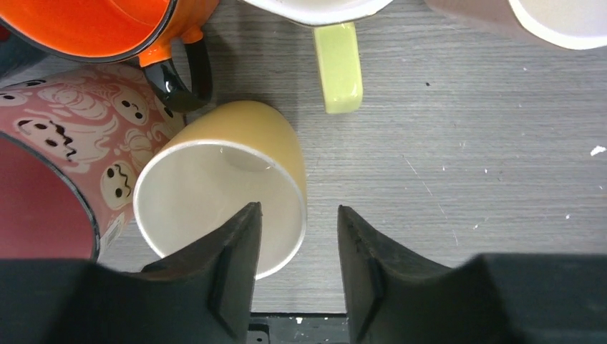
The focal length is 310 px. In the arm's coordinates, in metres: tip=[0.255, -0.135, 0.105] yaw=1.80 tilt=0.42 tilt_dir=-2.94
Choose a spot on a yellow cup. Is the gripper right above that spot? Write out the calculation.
Yellow cup: at (228, 164)
Going straight down, the gripper lands at: (298, 211)
Gap right in the image ~ -0.055 m
Gap up in the image ~ -0.018 m, after correcting for the viewing angle (in raw pixels, the point is above the landing spot)
Image right, in the arm's axes = (cos(yaw), sin(yaw)) = (cos(1.80), sin(1.80)) = (-0.227, 0.974)
Image up, in the arm's axes = (-sin(yaw), cos(yaw)) = (-0.974, -0.227)
Move = gap right * image right + gap up * image up = -0.055 * (-0.227, 0.974) + (-0.018) * (-0.974, -0.227) = (0.030, -0.049) m
New position = tip + move = (0.255, -0.135) + (0.030, -0.049) = (0.285, -0.184) m
Length of the move = sqrt(0.030**2 + (-0.049)**2) = 0.057 m
Lined up (within 0.02 m)? 0.057 >= 0.02, so no
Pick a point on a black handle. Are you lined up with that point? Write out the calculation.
Black handle: at (182, 100)
Going straight down, the gripper lands at: (298, 211)
Gap right in the image ~ -0.056 m
Gap up in the image ~ 0.048 m
Image right, in the arm's axes = (cos(yaw), sin(yaw)) = (cos(1.80), sin(1.80)) = (-0.227, 0.974)
Image up, in the arm's axes = (-sin(yaw), cos(yaw)) = (-0.974, -0.227)
Move = gap right * image right + gap up * image up = -0.056 * (-0.227, 0.974) + 0.048 * (-0.974, -0.227) = (-0.034, -0.065) m
New position = tip + move = (0.255, -0.135) + (-0.034, -0.065) = (0.221, -0.200) m
Length of the move = sqrt((-0.034)**2 + (-0.065)**2) = 0.073 m
Lined up (within 0.02 m)? 0.073 >= 0.02, so no
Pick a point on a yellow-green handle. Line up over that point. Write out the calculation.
Yellow-green handle: at (336, 43)
Going straight down, the gripper lands at: (298, 211)
Gap right in the image ~ 0.013 m
Gap up in the image ~ 0.075 m
Image right, in the arm's axes = (cos(yaw), sin(yaw)) = (cos(1.80), sin(1.80)) = (-0.227, 0.974)
Image up, in the arm's axes = (-sin(yaw), cos(yaw)) = (-0.974, -0.227)
Move = gap right * image right + gap up * image up = 0.013 * (-0.227, 0.974) + 0.075 * (-0.974, -0.227) = (-0.076, -0.004) m
New position = tip + move = (0.255, -0.135) + (-0.076, -0.004) = (0.179, -0.139) m
Length of the move = sqrt((-0.076)**2 + (-0.004)**2) = 0.076 m
Lined up to begin with (within 0.02 m)? 0.076 >= 0.02, so no
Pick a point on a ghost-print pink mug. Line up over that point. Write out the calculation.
Ghost-print pink mug: at (87, 123)
Going straight down, the gripper lands at: (298, 211)
Gap right in the image ~ -0.094 m
Gap up in the image ~ 0.041 m
Image right, in the arm's axes = (cos(yaw), sin(yaw)) = (cos(1.80), sin(1.80)) = (-0.227, 0.974)
Image up, in the arm's axes = (-sin(yaw), cos(yaw)) = (-0.974, -0.227)
Move = gap right * image right + gap up * image up = -0.094 * (-0.227, 0.974) + 0.041 * (-0.974, -0.227) = (-0.019, -0.101) m
New position = tip + move = (0.255, -0.135) + (-0.019, -0.101) = (0.236, -0.236) m
Length of the move = sqrt((-0.019)**2 + (-0.101)**2) = 0.103 m
Lined up to begin with (within 0.02 m)? 0.103 >= 0.02, so no
